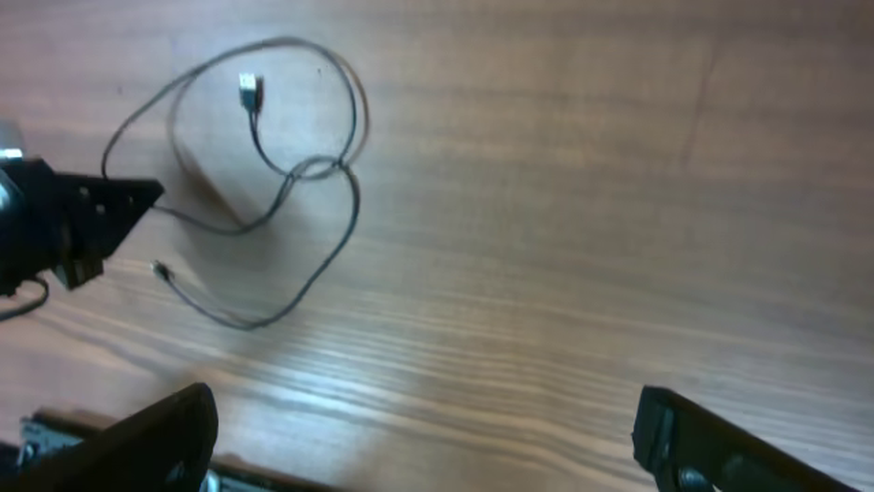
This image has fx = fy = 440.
### What distance along the pointing axis separates the jaws from the plug at [250, 81]? Give it in cm. Round it. Say it as you would aloud.
Thirty-seven centimetres

### What two moves in the plane normal to the approach direction would put the TCP in line with the plug at [250, 81]? Give it in cm. Round it. Say it as you would aloud.
Eighteen centimetres left, four centimetres up

